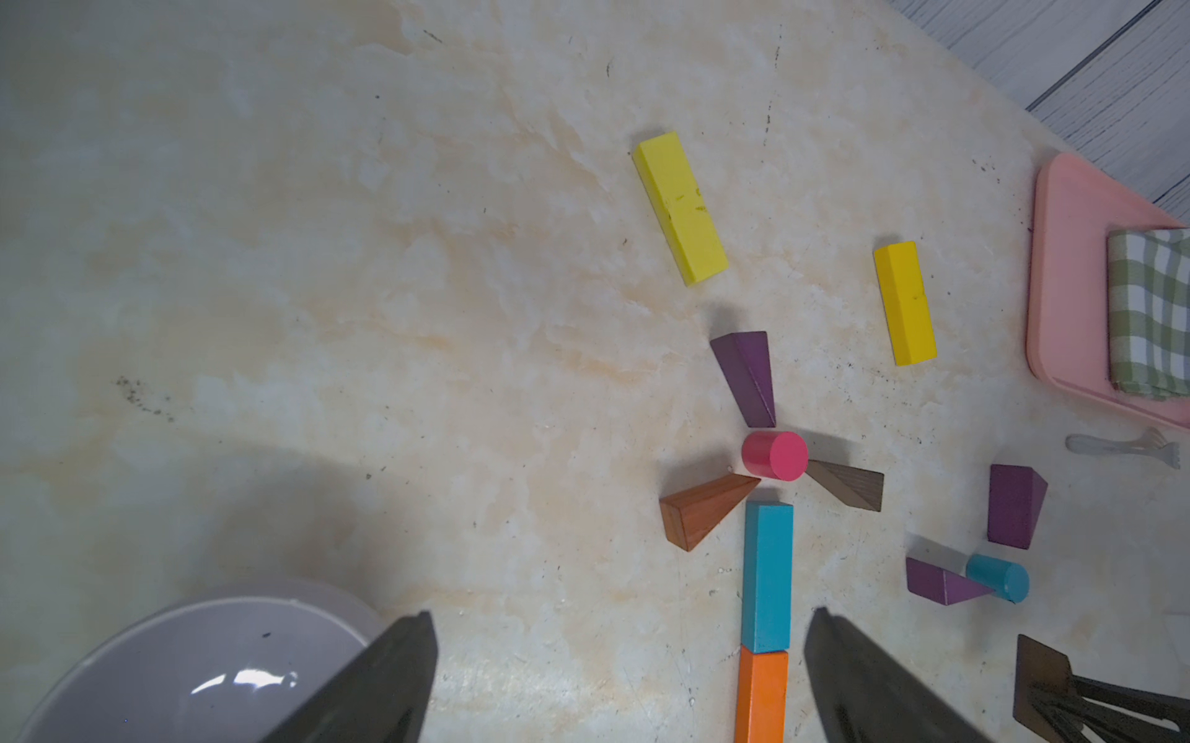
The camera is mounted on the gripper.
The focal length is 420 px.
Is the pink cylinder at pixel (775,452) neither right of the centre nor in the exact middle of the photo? no
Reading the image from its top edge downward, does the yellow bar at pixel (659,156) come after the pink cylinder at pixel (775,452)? no
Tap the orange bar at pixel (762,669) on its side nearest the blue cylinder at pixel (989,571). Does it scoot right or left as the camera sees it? left
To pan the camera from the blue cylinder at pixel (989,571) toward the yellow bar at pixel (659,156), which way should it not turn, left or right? right
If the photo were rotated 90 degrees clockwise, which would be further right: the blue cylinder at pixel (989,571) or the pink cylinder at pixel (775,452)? the pink cylinder
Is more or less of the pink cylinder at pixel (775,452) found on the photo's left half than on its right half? less
